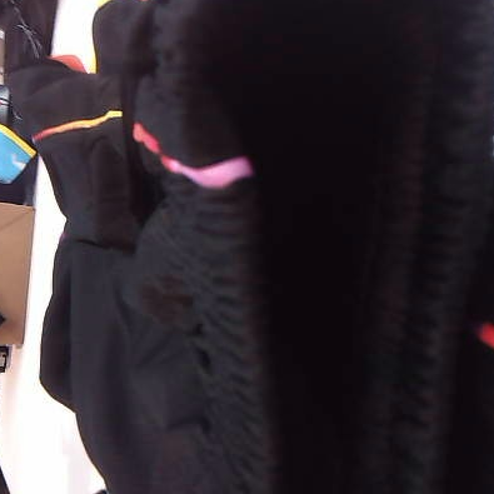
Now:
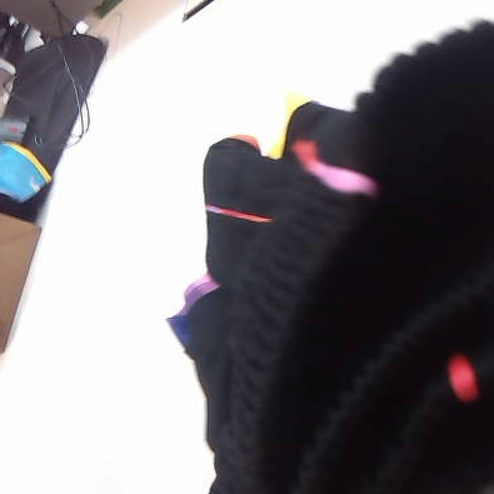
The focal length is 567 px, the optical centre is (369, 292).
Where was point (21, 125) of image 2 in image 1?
[5, 96]
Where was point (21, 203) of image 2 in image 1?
[8, 184]
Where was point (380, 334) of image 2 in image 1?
moved
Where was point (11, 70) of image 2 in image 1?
[1, 35]
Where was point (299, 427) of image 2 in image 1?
moved
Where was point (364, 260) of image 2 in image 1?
moved
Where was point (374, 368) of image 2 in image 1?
moved
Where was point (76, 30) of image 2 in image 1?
out of view
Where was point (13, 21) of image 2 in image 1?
out of view
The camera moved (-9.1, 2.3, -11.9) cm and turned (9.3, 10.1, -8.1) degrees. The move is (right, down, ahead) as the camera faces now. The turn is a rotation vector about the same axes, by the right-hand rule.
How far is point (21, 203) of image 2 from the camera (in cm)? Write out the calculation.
In image 1: (8, 184)
Lens distortion: small
Without the rotation = (8, 184) rotated by (-9.3, -10.1, 8.1) degrees = (-123, 206)
Parallax in x = -123 - 21 = -144 px
Pixels from centre = -123 - 369 = -492 px
Depth = (focal length · move right - pixels from centre · move ahead) / parallax = (567 · (-9.1) - (-492) · (-11.9)) / (-144) = (-5159.7 - 5854.8) / (-144) = -11014.5 / (-144) = 76.5 cm
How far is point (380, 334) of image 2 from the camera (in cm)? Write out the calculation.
In image 1: it moved, so can't triangulate
Depth by eye ≈ 9.8 cm
